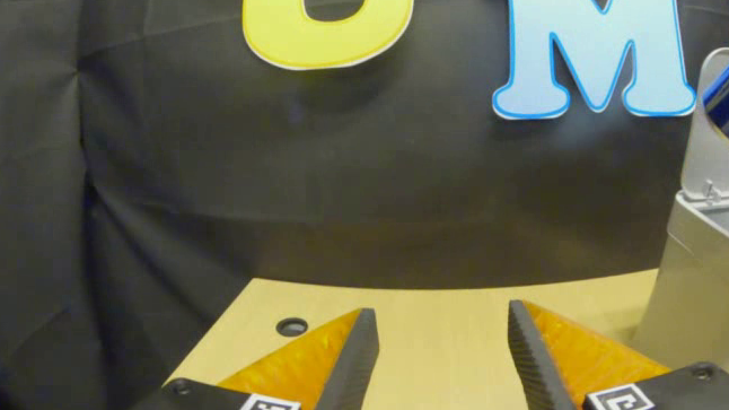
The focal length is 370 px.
[request] Checking: how far is pixel <243, 41> from my camera right now? Reply in plain English.
[reply] It's about 491 mm away.
[request] What's the straight distance from pixel <368, 16> over to pixel <255, 244>? Reply in plain English.
[reply] Close to 473 mm.
[request] Estimate the camera's range to pixel <479, 243>. Reply in plain English.
[reply] 548 mm from the camera.
